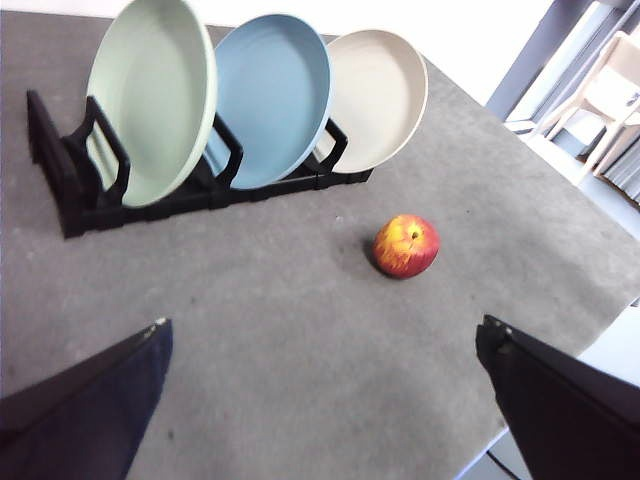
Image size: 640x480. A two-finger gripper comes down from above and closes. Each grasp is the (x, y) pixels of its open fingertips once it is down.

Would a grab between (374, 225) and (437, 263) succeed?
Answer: Yes

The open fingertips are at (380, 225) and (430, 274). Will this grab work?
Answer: Yes

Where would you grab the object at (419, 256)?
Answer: [[374, 226], [436, 271]]

